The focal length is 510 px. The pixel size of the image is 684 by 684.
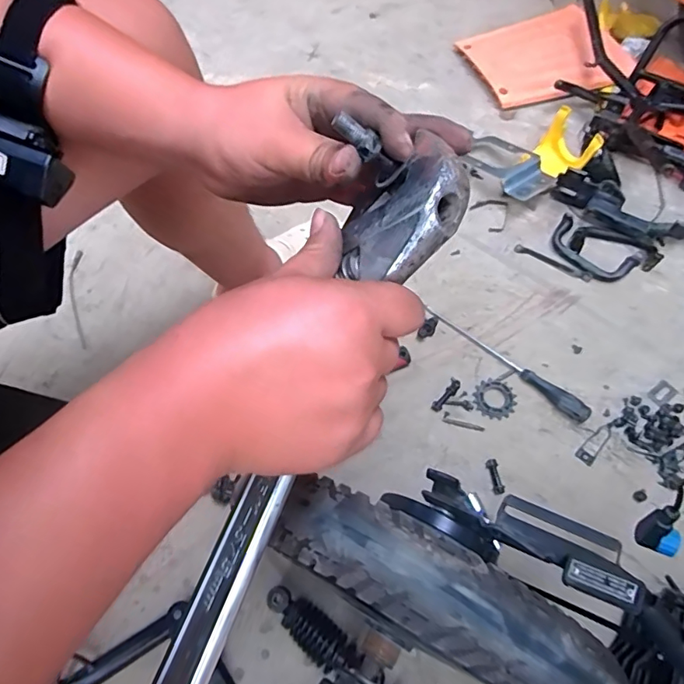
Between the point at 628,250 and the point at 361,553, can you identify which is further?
the point at 628,250

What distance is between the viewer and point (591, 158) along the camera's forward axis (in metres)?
0.958

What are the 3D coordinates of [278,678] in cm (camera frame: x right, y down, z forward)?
(-7.9, 41.9, 63.2)

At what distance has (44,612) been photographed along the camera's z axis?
16.2 centimetres

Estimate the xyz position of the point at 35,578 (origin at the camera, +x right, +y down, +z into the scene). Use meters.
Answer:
(-0.097, 0.075, 0.160)

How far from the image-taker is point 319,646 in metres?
0.620

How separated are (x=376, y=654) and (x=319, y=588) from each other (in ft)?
0.721

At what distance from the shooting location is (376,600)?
1.100 ft

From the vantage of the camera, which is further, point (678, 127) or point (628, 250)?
point (678, 127)

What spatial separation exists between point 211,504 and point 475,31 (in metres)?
1.233

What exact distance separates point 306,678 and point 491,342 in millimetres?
548

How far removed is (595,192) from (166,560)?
928 millimetres

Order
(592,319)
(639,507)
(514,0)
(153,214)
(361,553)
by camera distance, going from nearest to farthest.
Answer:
1. (361,553)
2. (153,214)
3. (639,507)
4. (592,319)
5. (514,0)

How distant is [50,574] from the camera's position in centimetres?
16.3

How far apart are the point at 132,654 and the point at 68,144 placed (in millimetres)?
582

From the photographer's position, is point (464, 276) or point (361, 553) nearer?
point (361, 553)

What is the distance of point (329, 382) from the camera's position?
20.9 centimetres

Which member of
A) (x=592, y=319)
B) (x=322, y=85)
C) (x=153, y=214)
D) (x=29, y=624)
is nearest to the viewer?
(x=29, y=624)

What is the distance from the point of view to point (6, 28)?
29.0cm

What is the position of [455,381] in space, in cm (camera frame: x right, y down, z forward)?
(18.0, 6.2, 79.9)

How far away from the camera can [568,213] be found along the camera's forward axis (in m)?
0.945

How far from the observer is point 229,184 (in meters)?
0.309

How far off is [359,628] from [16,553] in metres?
0.575
